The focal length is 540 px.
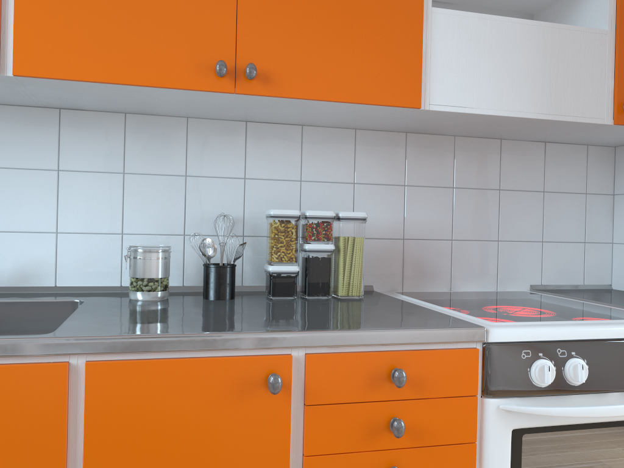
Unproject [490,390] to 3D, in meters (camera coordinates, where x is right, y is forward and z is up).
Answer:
(0.43, 1.21, -0.36)

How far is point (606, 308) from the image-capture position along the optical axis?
155 centimetres

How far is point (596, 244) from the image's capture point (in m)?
2.07

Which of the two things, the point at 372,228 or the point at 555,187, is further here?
the point at 555,187

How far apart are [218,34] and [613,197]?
164 centimetres

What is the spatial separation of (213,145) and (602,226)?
1.51 meters

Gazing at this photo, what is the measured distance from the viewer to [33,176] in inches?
62.8

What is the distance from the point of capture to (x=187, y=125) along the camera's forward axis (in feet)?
5.58

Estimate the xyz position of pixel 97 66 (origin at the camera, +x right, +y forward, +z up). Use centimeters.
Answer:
(-48, 130, 39)

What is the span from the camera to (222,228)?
1729 millimetres

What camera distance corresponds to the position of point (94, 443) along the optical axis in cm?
101

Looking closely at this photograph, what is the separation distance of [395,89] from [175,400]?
0.98m

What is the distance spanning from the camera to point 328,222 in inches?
62.8

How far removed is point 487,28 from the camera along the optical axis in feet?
5.11

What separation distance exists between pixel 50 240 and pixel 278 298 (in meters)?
0.70

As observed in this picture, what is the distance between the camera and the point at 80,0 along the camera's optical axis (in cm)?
129

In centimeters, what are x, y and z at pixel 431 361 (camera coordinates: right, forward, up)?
(29, 117, -29)

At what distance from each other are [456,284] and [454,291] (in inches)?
2.3

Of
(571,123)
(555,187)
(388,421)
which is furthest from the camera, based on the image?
(555,187)

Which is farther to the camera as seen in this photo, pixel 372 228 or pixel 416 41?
pixel 372 228

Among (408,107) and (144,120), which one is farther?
(144,120)

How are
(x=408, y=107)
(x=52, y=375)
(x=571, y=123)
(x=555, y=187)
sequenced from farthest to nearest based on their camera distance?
(x=555, y=187)
(x=571, y=123)
(x=408, y=107)
(x=52, y=375)

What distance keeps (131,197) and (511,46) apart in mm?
1220
